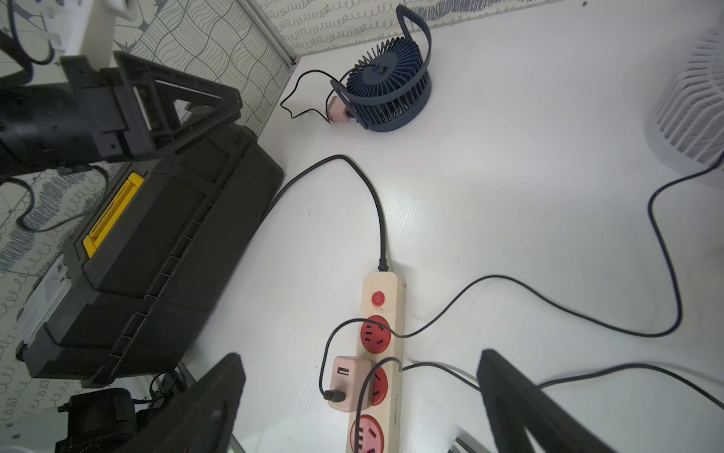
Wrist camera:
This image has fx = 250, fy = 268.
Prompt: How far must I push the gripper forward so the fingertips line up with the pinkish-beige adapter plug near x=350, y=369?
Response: ~9.5 cm

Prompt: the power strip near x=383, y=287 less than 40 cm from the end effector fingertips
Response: yes

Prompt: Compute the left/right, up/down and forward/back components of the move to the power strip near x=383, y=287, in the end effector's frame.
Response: right: 2.8 cm, then down: 11.5 cm, then forward: 18.0 cm

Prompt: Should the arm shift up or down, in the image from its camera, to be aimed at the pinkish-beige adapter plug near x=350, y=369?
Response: down

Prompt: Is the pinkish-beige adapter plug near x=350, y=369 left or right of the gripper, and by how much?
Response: left: 0.9 cm

